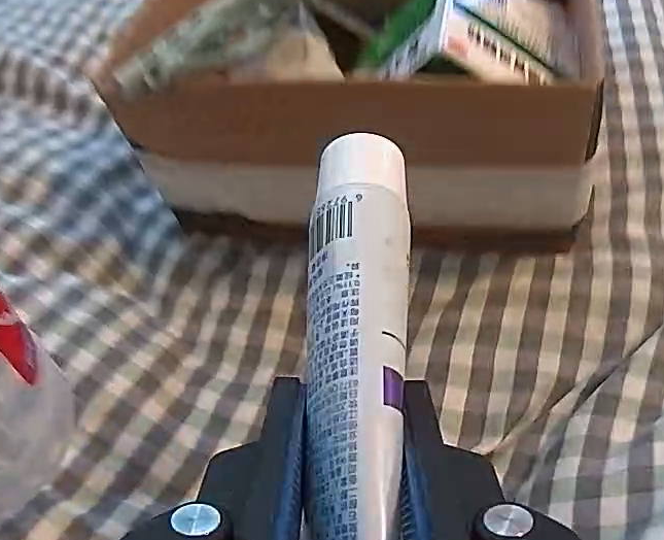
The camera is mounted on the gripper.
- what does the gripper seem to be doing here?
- it looks like it's moving a white tube to or from an open cardboard box.
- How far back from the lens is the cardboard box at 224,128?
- As far as I can tell, the cardboard box at 224,128 is 26.2 centimetres from the camera.
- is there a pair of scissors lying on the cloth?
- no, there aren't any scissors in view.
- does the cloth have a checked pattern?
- yes, it's checked
